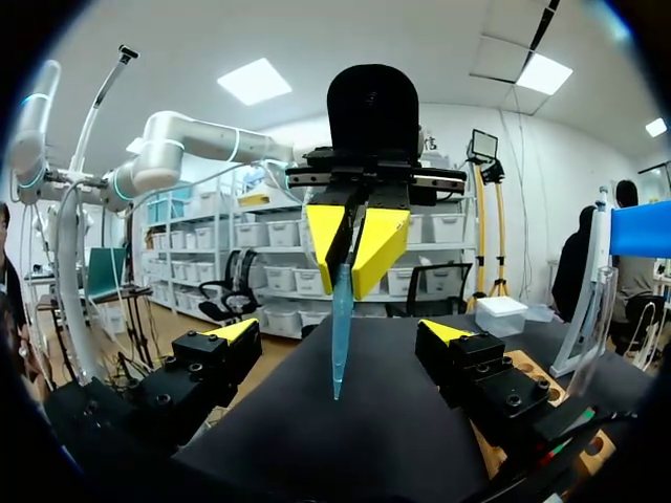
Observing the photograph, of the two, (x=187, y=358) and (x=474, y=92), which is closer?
(x=187, y=358)

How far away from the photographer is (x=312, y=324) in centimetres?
192.6

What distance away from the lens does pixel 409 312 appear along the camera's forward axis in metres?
1.299

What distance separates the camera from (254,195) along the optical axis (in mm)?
2119

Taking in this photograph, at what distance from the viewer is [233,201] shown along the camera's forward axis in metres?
2.204

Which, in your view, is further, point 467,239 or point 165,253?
point 165,253

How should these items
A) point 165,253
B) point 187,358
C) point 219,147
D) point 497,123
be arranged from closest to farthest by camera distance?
point 187,358 → point 219,147 → point 497,123 → point 165,253

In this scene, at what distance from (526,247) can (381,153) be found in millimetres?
2646

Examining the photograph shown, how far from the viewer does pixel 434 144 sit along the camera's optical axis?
2.101 metres

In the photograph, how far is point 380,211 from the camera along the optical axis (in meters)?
0.104

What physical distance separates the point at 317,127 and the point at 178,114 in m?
2.404

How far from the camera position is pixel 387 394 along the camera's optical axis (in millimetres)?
273

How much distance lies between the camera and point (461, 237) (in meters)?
1.616

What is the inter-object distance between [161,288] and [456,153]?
4.551 meters

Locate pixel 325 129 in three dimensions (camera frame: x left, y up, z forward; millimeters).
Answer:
(175, 1412, 2427)

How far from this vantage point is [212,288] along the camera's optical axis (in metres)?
2.209

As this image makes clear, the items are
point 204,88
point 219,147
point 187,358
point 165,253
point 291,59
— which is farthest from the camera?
point 165,253

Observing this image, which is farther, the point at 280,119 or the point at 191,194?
the point at 191,194

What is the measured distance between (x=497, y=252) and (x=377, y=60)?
2.241m

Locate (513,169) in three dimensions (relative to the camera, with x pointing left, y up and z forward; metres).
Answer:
(-1.987, 0.877, 1.848)

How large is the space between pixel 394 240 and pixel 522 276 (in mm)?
2677

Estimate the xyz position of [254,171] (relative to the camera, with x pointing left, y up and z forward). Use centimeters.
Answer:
(112.2, 97.4, 263.5)

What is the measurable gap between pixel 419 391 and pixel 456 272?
1167 mm
